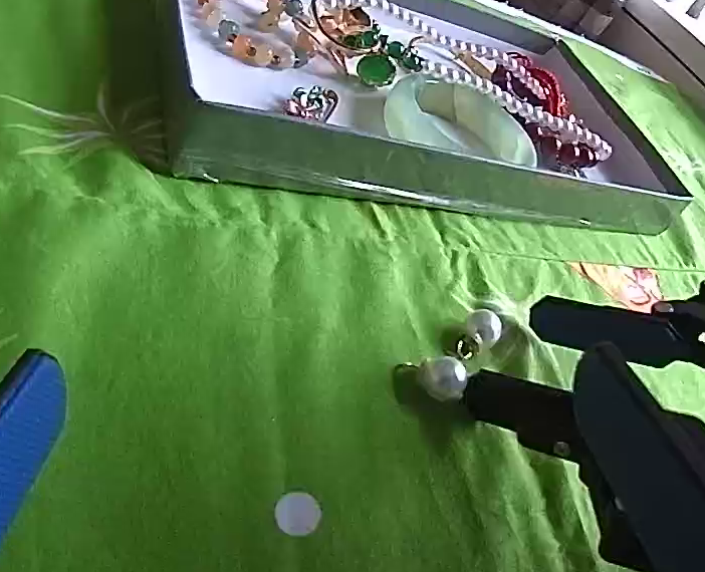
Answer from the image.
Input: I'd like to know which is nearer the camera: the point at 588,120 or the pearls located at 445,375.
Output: The pearls located at 445,375
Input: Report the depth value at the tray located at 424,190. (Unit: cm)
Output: 24.0 centimeters
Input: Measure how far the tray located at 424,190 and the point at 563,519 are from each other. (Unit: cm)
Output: 13.4 centimeters
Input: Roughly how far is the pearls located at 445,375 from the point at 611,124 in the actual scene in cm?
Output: 26.6 centimeters
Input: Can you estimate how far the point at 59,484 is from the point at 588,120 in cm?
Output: 37.7 centimeters
